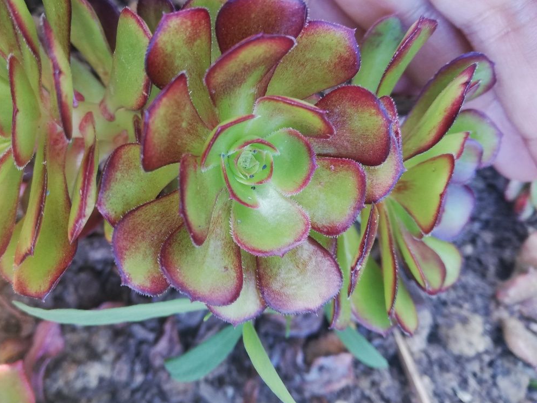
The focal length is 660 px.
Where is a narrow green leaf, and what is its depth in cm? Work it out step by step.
Position in the image: (112, 314)
Edge pixels: (17, 306), (204, 308)
Size in pixels = √((204 − 17)² + (308 − 306)²) = 187 px
Actual size ≈ 5.7 cm
Depth = focal length × actual size / size in pixels = 660 × 5.7 / 187 = 20.1 cm
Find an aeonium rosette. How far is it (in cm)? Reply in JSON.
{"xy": [243, 157], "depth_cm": 17.2}
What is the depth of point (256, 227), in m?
0.166
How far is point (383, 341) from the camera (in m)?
0.265
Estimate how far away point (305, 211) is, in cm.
16.9
